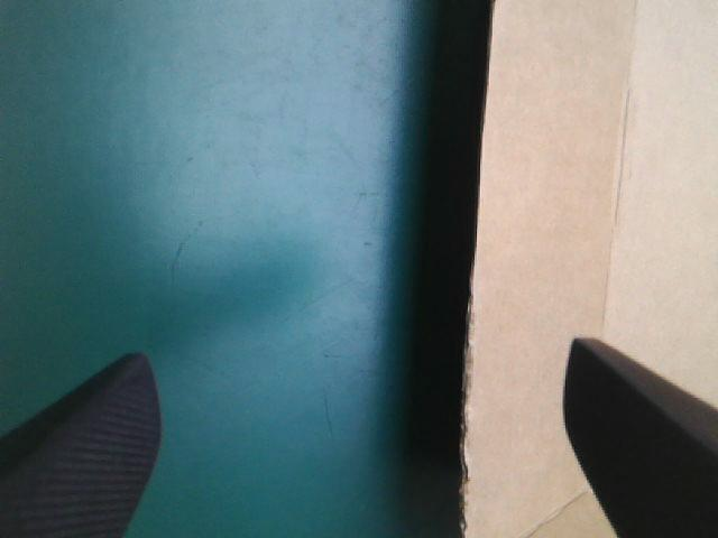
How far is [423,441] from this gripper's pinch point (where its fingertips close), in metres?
0.113

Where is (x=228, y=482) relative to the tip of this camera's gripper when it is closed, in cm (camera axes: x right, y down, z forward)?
(-4.4, 5.0, 7.0)

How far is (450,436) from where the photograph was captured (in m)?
0.224

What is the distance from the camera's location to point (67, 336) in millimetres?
168

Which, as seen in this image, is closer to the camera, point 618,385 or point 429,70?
point 618,385

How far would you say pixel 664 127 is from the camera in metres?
0.268

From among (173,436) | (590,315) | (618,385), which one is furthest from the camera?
(590,315)

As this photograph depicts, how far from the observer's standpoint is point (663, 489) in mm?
86

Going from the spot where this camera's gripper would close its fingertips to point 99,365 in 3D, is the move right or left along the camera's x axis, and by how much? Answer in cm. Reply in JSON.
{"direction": "left", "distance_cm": 8.0}

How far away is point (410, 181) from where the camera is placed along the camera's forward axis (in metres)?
0.210

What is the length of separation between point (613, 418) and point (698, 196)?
0.226 meters

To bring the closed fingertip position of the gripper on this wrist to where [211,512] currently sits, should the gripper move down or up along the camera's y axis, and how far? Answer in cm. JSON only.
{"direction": "down", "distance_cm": 6.0}

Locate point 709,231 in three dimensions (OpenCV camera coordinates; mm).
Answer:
(180, -5, 284)

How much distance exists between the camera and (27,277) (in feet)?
0.534

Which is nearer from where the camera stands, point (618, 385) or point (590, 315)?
point (618, 385)

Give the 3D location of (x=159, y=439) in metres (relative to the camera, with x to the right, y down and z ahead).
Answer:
(-0.042, 0.043, 0.121)

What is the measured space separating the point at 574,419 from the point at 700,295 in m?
0.213

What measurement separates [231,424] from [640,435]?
0.134 meters

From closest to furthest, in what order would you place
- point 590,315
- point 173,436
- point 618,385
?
point 618,385, point 173,436, point 590,315

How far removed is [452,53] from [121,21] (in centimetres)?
11.7

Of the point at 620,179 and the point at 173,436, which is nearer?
the point at 173,436

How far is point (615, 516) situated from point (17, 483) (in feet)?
0.320

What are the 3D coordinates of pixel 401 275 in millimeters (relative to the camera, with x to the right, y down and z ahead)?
(18, 13, 211)

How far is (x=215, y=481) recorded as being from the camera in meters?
0.188

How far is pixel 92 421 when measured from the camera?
0.093 meters

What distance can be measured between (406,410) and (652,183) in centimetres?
16.2

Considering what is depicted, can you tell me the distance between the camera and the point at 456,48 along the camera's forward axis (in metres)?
0.215
